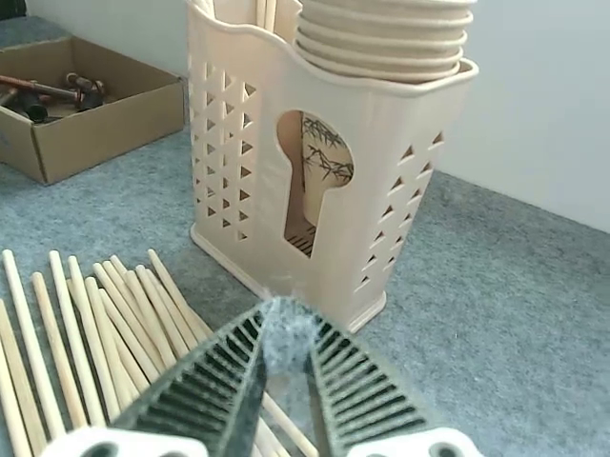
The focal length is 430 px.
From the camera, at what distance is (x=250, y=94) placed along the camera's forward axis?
0.210 meters

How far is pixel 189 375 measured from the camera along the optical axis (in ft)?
0.305

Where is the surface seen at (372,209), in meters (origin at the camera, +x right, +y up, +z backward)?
(0.026, 0.009, -0.196)

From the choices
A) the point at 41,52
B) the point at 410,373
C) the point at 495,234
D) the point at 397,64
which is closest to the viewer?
the point at 397,64

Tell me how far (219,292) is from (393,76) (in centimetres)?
17.5

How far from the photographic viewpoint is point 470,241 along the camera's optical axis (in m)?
0.367

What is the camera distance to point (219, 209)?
0.897 feet

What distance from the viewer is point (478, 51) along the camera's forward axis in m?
0.395

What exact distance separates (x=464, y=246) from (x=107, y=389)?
0.278 m

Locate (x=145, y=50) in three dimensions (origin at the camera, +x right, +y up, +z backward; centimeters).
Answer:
(-22.6, 23.6, -57.0)

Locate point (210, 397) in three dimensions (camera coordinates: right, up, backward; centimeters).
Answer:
(-2.2, -3.5, -8.9)

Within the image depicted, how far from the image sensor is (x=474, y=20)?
38.5cm

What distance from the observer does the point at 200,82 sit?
23.4 cm

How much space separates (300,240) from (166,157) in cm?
20.7

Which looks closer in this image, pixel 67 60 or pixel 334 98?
pixel 334 98

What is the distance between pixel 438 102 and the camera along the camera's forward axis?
17.8 centimetres

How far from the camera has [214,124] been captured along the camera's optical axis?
0.239 m

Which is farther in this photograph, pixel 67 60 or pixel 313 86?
pixel 67 60

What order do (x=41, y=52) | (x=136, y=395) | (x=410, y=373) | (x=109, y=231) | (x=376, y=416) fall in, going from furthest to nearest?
1. (x=41, y=52)
2. (x=109, y=231)
3. (x=410, y=373)
4. (x=136, y=395)
5. (x=376, y=416)

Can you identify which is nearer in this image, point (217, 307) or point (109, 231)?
point (217, 307)

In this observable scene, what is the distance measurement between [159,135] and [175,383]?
0.365 m

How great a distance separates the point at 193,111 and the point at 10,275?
0.143 meters

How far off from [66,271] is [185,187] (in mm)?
121
